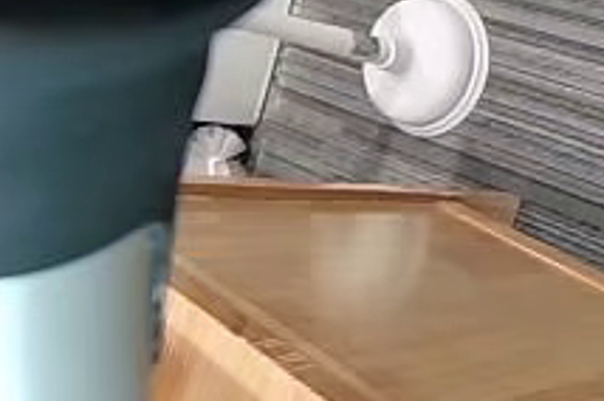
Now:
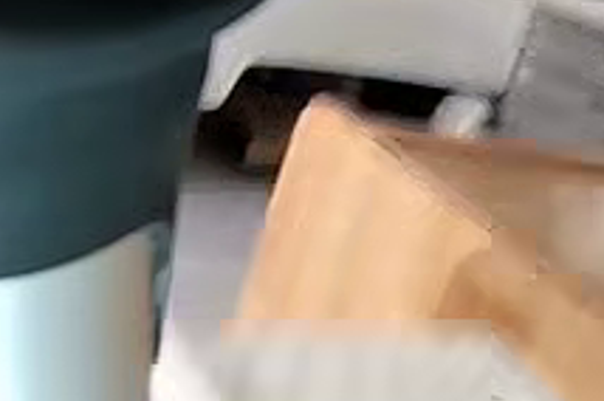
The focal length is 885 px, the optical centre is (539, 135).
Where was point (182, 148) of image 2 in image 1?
on the gripper
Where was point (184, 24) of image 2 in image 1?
on the gripper
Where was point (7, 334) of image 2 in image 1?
on the gripper
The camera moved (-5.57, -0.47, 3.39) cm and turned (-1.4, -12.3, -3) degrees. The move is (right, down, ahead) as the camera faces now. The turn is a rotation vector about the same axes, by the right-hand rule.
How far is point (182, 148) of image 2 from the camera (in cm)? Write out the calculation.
Same point in image 1: it moves with the camera, so can't triangulate
Depth ≈ 6.8 cm
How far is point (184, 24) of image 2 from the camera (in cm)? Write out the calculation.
Same point in image 1: it moves with the camera, so can't triangulate
Depth ≈ 5.8 cm
